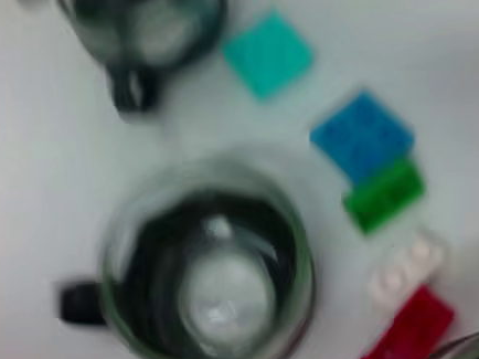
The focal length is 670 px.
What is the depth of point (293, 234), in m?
0.231
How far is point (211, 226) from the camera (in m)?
0.258
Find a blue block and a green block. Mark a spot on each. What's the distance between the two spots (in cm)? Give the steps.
Blue block: pixel (361, 137), depth ≈ 26.8 cm
Green block: pixel (380, 198), depth ≈ 24.9 cm
Offset across the image ≈ 2.3 cm
Depth offset = 26.8 - 24.9 = 1.9 cm
Straight-line distance = √(offset across the image² + depth offset²) = √(2.3² + 1.9²) = 3.0 cm
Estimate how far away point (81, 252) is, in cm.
27.5
